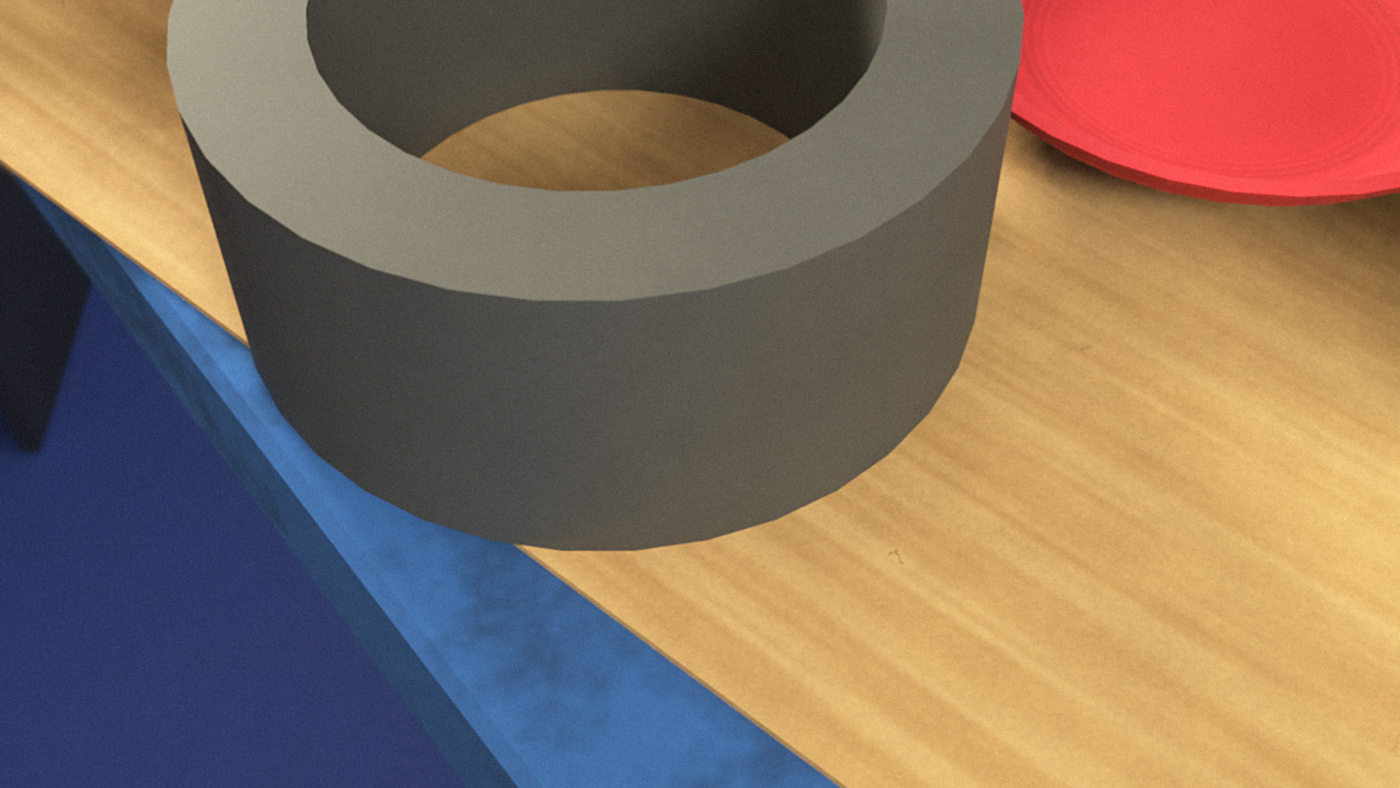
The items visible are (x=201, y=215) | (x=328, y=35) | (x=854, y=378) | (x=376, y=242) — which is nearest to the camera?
(x=376, y=242)

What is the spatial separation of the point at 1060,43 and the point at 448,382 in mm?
136

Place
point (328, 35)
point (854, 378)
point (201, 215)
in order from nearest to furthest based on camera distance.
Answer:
point (854, 378) → point (328, 35) → point (201, 215)

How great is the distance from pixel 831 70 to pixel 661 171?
3.3 centimetres

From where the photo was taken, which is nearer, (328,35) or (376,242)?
(376,242)

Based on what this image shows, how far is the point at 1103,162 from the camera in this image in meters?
0.252

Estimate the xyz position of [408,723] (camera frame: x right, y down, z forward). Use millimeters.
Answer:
(-200, 226, 1197)

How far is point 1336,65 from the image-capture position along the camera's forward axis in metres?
0.288

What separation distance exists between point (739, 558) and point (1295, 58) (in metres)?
0.135

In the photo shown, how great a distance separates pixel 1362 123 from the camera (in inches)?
10.96

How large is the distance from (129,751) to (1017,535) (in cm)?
106.9

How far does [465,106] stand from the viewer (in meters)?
0.281

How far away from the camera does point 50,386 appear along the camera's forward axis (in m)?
1.371

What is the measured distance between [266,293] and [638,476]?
0.052m

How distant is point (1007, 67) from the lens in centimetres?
21.9

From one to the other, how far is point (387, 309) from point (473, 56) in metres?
0.086

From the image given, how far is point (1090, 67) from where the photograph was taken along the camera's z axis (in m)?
0.288

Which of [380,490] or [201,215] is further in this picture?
[201,215]

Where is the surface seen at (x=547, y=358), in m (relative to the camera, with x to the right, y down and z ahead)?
(-0.018, -0.004, 0.201)

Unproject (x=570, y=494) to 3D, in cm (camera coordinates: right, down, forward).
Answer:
(-1.6, 1.3, 22.0)

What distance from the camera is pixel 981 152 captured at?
213 millimetres

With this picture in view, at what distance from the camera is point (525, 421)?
0.690 ft
